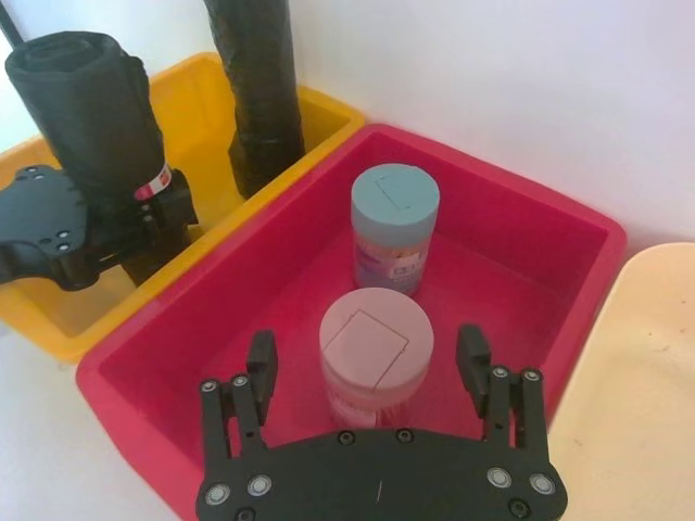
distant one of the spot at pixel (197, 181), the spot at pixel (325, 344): spot at pixel (197, 181)
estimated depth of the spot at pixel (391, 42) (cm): 26.6
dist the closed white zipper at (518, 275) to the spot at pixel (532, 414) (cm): Not in frame
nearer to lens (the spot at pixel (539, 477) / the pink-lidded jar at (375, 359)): spot at pixel (539, 477)
